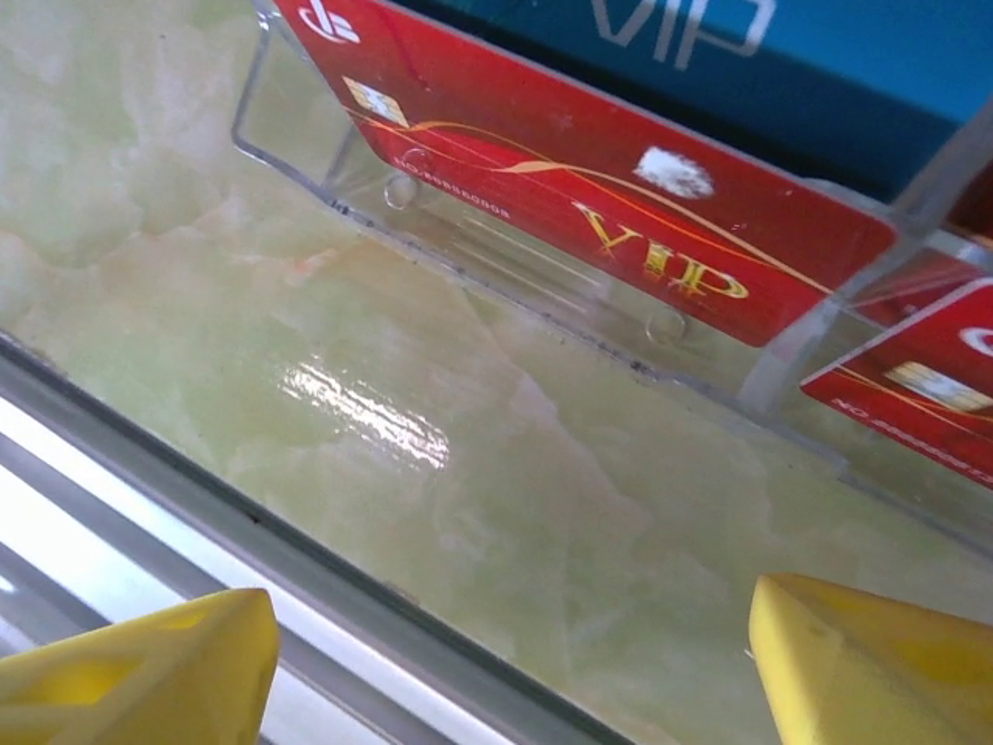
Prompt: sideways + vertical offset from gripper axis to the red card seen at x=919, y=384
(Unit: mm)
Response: You'd move 56 mm right and 36 mm up.

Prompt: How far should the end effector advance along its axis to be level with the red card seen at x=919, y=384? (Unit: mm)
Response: 6 mm along the approach axis.

